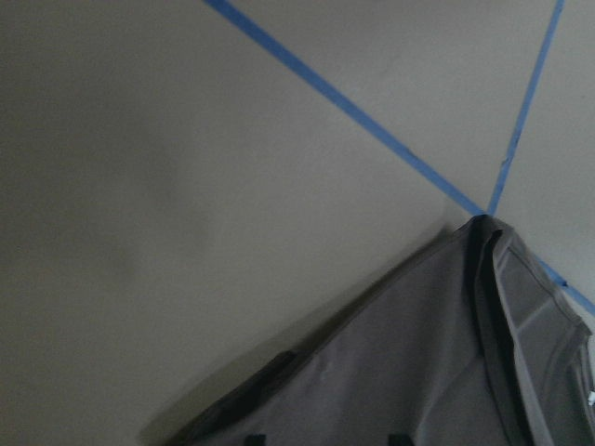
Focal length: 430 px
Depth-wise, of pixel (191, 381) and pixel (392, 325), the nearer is pixel (191, 381).
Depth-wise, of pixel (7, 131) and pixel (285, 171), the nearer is pixel (7, 131).
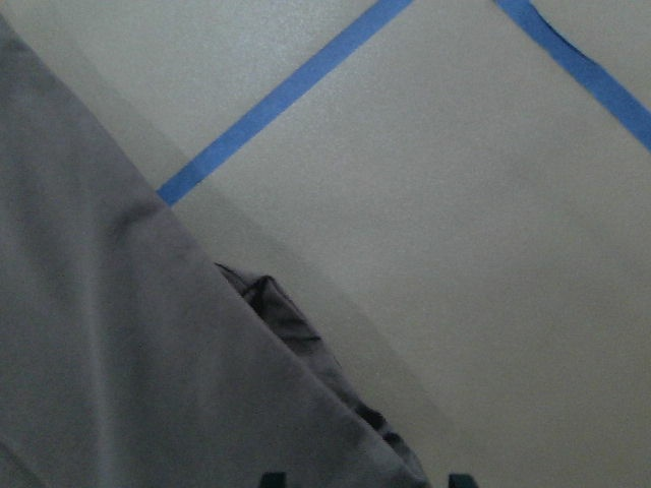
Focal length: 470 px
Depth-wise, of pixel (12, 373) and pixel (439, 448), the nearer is pixel (439, 448).
